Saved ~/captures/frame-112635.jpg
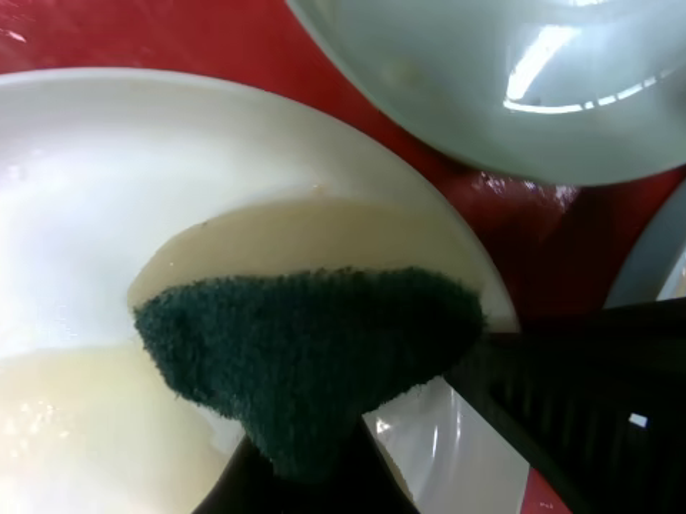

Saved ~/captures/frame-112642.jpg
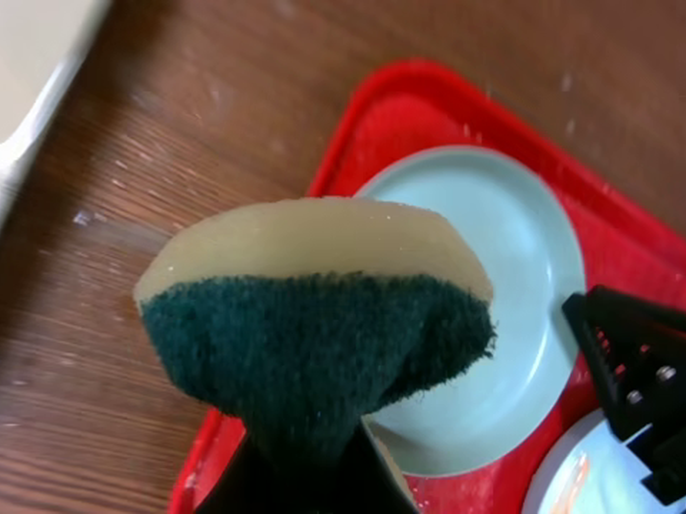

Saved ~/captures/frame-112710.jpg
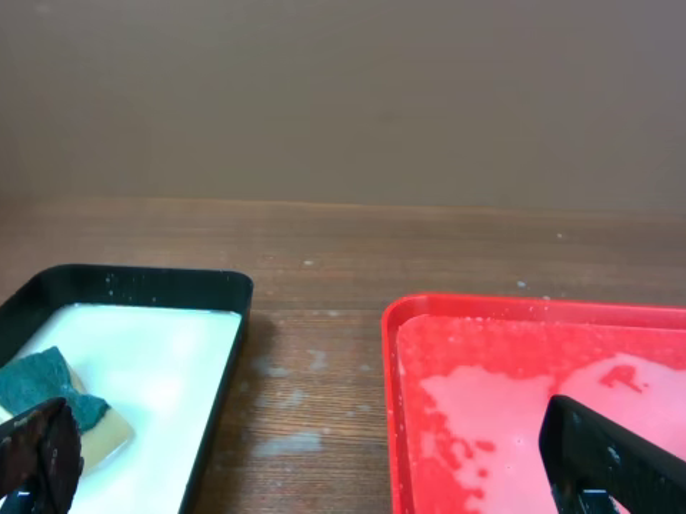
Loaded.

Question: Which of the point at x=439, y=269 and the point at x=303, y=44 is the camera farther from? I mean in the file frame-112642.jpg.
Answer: The point at x=303, y=44 is farther.

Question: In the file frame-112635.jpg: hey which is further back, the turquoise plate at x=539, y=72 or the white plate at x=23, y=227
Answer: Looks like the turquoise plate.

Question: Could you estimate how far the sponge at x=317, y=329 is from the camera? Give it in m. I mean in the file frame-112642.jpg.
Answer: Approximately 0.062 m.

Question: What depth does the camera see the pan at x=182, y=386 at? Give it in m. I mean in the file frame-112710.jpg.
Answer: That's 0.320 m.

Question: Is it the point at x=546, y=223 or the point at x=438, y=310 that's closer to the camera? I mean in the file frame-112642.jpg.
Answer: The point at x=438, y=310 is nearer the lens.

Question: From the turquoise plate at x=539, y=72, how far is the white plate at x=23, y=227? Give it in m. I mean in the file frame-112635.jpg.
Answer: Roughly 0.126 m in a straight line.

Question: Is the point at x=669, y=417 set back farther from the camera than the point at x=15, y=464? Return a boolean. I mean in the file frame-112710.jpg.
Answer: true

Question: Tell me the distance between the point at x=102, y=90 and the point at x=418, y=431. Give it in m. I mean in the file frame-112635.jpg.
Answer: ~0.111 m

